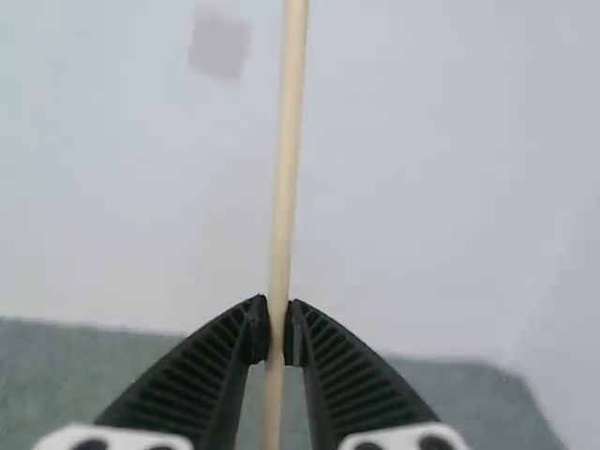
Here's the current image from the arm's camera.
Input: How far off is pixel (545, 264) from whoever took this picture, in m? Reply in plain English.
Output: The distance from the camera to pixel (545, 264) is 0.607 m.
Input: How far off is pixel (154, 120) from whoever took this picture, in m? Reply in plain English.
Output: The distance from the camera to pixel (154, 120) is 0.461 m.
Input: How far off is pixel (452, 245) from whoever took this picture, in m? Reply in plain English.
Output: The distance from the camera to pixel (452, 245) is 0.572 m.
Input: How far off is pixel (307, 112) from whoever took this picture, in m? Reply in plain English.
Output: The distance from the camera to pixel (307, 112) is 0.475 m.
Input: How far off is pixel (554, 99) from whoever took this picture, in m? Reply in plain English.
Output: The distance from the camera to pixel (554, 99) is 0.495 m.
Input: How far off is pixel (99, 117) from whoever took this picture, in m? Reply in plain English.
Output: The distance from the camera to pixel (99, 117) is 0.450 m.
